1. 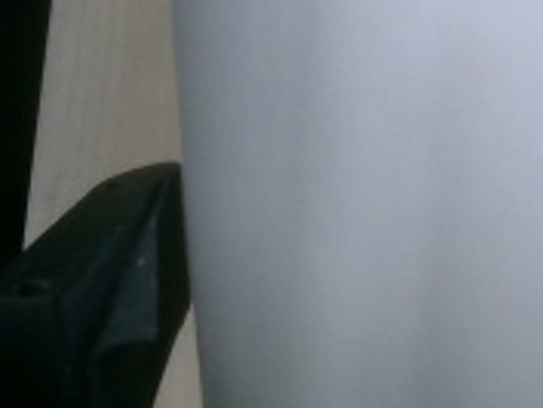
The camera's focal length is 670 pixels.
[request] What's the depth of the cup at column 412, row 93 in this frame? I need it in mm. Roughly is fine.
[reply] 59 millimeters
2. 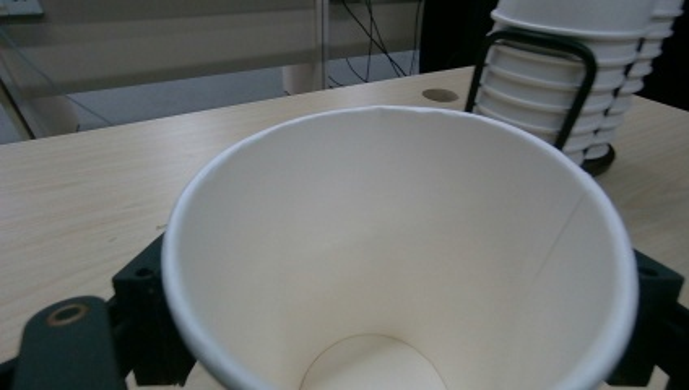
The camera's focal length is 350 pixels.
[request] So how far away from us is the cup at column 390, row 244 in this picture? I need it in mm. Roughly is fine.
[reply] 140 millimeters
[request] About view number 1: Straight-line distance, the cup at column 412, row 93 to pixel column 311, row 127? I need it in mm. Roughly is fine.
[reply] 10 millimeters
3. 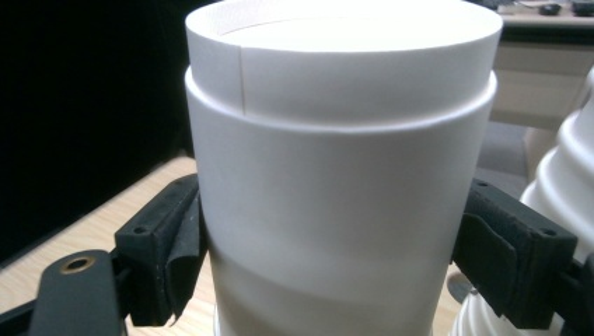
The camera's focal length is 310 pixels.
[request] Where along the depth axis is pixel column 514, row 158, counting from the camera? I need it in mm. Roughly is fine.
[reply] 1636 millimeters
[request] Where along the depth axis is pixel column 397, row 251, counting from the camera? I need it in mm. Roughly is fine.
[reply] 65 millimeters
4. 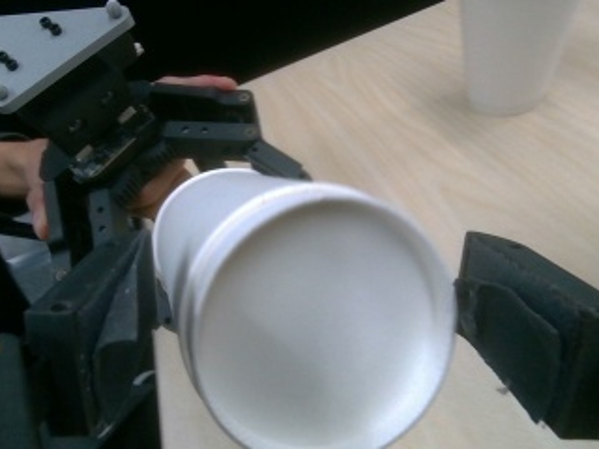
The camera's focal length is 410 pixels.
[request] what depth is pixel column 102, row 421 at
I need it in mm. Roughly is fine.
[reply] 67 millimeters
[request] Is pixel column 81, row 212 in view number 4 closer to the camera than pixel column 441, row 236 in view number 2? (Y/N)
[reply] N
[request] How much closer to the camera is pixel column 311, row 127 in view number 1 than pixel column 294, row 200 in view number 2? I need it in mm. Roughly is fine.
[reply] 53 millimeters
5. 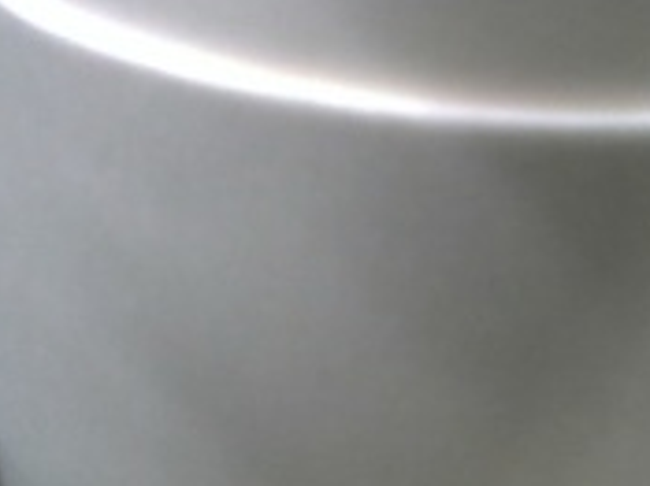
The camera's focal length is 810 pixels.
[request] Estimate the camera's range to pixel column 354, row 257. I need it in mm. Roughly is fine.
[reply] 44 millimeters
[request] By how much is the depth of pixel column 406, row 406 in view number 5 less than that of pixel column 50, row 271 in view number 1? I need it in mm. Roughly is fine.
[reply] 22 millimeters
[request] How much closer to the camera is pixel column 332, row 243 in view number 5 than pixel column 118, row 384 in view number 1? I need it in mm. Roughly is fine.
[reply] 30 millimeters
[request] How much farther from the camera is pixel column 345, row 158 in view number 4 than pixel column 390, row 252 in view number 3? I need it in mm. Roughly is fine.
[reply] 307 millimeters
